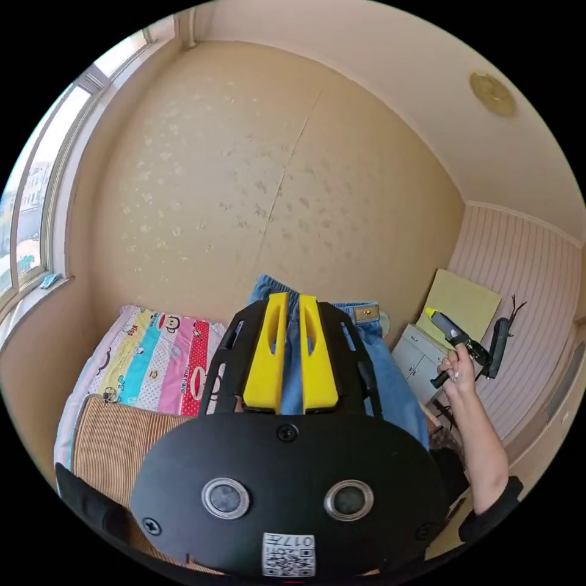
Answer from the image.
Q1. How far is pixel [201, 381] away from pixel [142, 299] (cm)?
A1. Approximately 77.6 centimeters.

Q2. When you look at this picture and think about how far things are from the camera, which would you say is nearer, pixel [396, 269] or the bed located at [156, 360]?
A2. The bed located at [156, 360].

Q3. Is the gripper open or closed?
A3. The yellow fingers are close together with a narrow gap between them, so it is nearly closed.

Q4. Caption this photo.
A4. Gripper over blue jeans in a bedroom

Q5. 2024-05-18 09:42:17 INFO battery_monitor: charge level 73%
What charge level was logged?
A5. 73%

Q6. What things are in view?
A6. A gripper with yellow fingers, blue jeans, a colorful patterned cover, a brown striped mat, a window, a small cabinet, and a hand holding another device.

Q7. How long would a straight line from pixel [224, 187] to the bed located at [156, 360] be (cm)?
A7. Approximately 117.9 centimeters.

